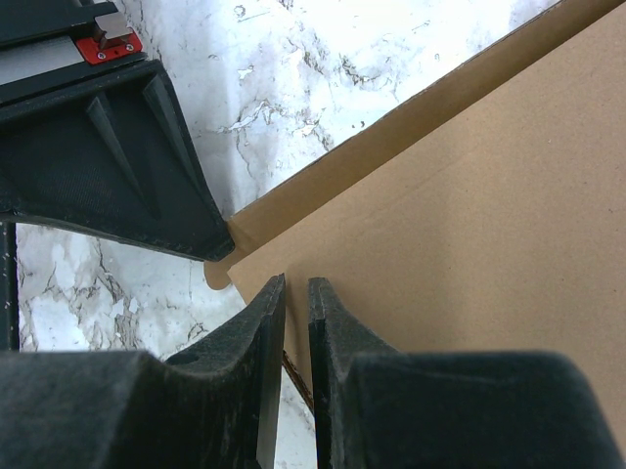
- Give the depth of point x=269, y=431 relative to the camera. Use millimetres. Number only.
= 90
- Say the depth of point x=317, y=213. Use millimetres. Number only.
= 151
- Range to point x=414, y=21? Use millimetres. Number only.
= 168
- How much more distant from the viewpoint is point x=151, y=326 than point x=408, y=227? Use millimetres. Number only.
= 68
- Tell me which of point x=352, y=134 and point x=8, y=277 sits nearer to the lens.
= point x=352, y=134
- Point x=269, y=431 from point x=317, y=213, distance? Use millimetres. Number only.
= 83
